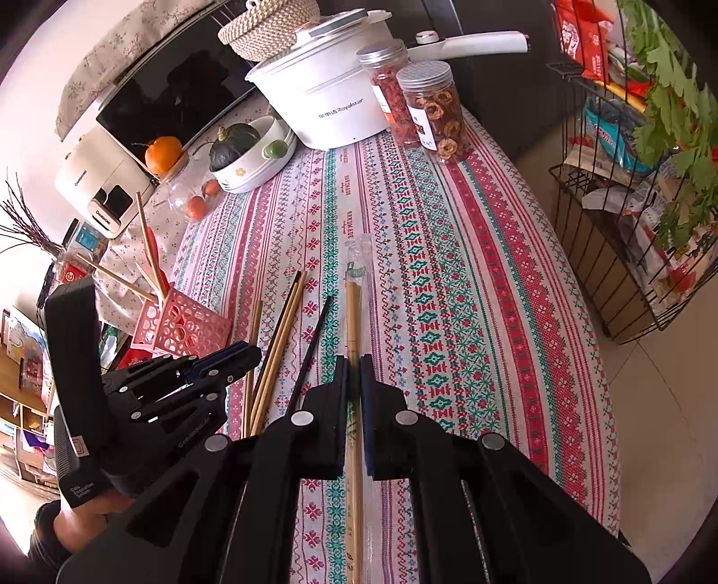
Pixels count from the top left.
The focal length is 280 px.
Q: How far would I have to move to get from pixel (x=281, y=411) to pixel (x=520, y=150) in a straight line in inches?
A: 30.9 inches
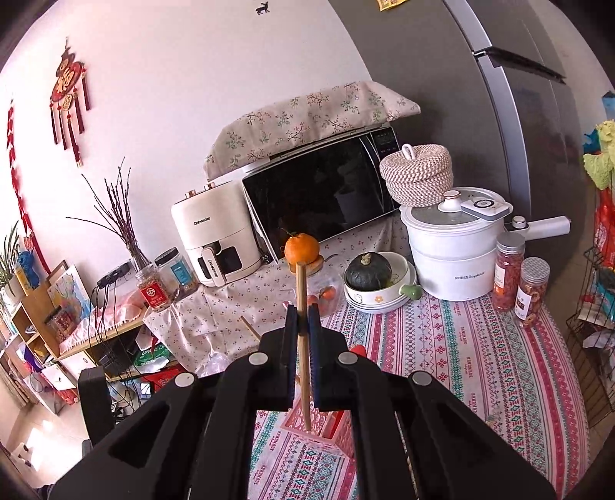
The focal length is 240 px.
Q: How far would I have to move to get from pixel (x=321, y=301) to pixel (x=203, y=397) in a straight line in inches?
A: 21.3 inches
